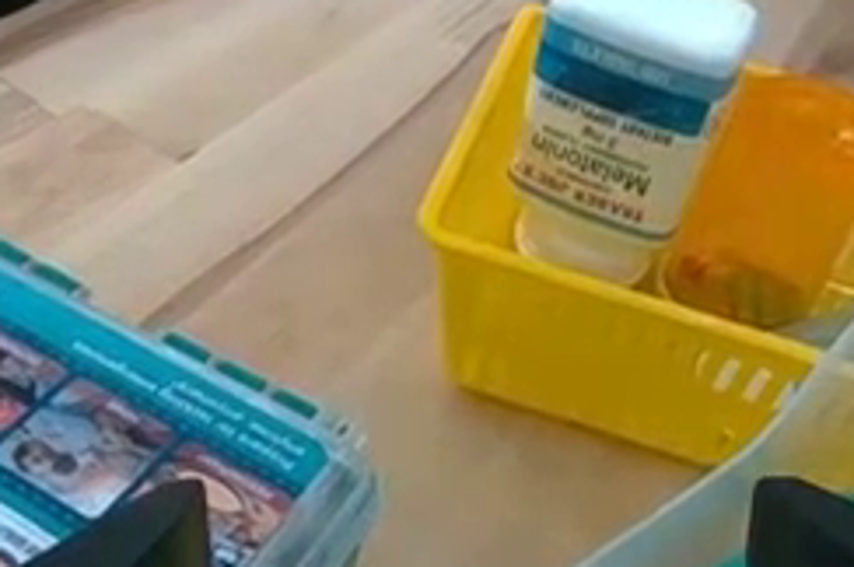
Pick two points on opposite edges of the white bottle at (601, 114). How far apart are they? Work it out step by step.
Real size ≈ 4.5 cm
Opposite edges: (530, 90), (706, 149)
Apparent size = √((706 - 530)² + (149 - 90)²) = 186 px
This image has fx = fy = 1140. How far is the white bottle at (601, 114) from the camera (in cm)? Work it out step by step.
Depth = focal length · real size / apparent size = 1140 · 4.5 / 186 = 27.6 cm
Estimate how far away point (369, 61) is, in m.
0.39
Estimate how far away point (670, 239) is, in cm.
29.9
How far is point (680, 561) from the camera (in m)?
0.22
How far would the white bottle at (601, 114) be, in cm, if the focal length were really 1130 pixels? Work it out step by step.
Depth = focal length · real size / apparent size = 1130 · 4.5 / 186 = 27.3 cm
